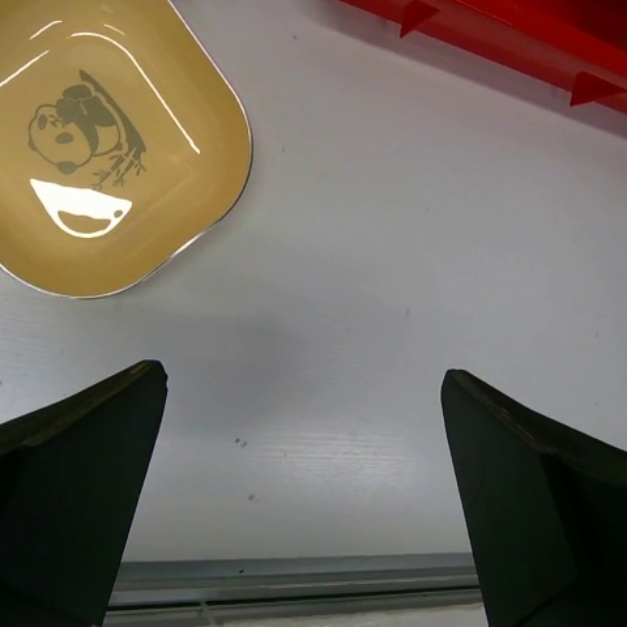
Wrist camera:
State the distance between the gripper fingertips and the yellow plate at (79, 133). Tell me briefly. About 20.2 centimeters.
